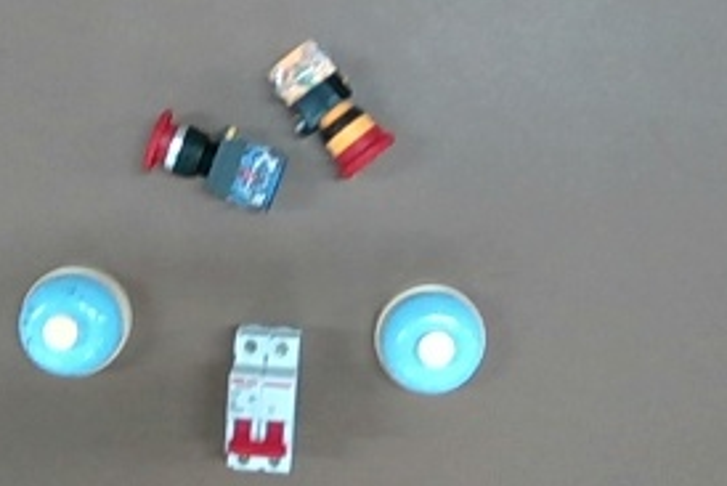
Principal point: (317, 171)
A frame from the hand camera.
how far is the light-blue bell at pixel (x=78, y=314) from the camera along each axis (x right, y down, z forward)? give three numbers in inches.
-5.2, 3.2, 22.6
